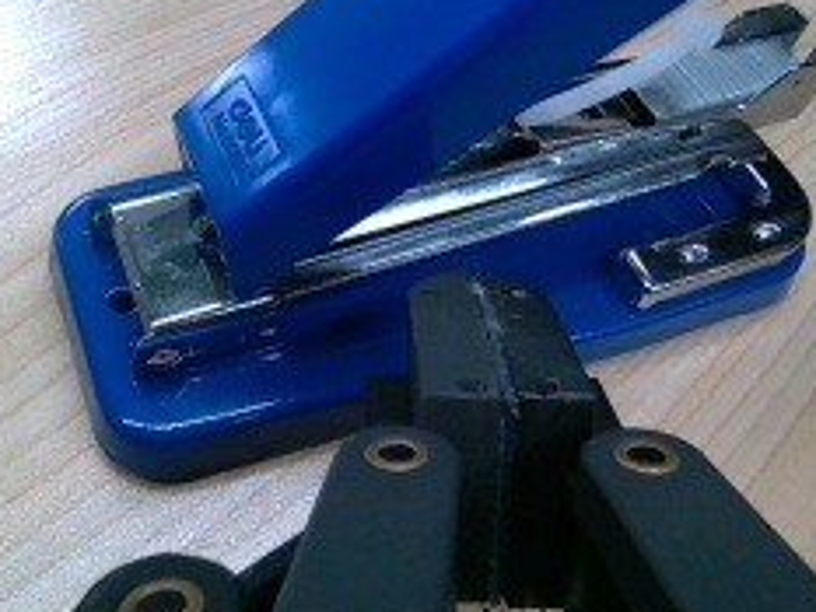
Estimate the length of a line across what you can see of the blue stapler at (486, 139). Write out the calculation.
Physical span ~ 12.8 cm
Edges: (54, 268), (793, 48)
Span in pixels = sqrt((793 - 54)**2 + (268 - 48)**2) = 771 px
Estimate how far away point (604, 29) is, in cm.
8.4
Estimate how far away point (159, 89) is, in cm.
15.5
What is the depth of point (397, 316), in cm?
11.6
